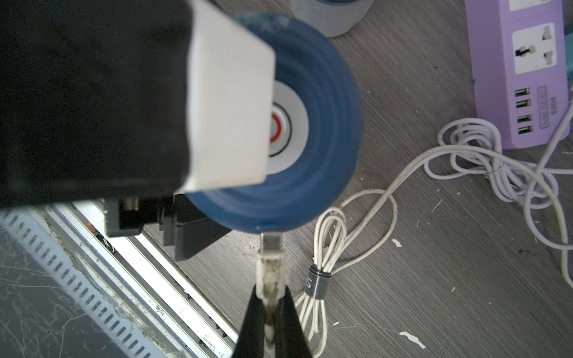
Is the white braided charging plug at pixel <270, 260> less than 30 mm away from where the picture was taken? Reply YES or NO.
NO.

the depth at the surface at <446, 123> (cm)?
20.9 cm.

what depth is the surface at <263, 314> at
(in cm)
7.4 cm.

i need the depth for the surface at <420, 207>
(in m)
0.217 m.

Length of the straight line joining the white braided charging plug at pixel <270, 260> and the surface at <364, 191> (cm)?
17.8 cm.

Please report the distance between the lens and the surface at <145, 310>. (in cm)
25.4 cm.

